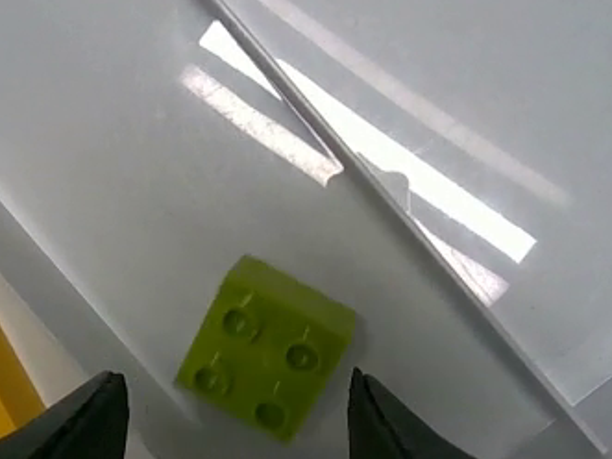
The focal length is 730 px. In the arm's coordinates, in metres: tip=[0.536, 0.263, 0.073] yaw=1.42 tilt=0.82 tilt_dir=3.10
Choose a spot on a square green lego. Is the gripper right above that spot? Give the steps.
Square green lego: pixel (272, 341)
Going straight down, the gripper lands at: (254, 369)
Gap right in the image ≈ 0.004 m
Gap up in the image ≈ 0.007 m
Image right, in the arm's axes = (cos(yaw), sin(yaw)) = (cos(1.42), sin(1.42)) = (0.150, 0.989)
Image up, in the arm's axes = (-sin(yaw), cos(yaw)) = (-0.989, 0.150)
Move = gap right * image right + gap up * image up = 0.004 * (0.150, 0.989) + 0.007 * (-0.989, 0.150) = (-0.006, 0.005) m
Target = tip + move = (0.536, 0.263) + (-0.006, 0.005) = (0.530, 0.268) m
Distance to move = sqrt((-0.006)^2 + 0.005^2) = 0.008 m
Lined up (within 0.02 m)? 0.008 < 0.02, so yes
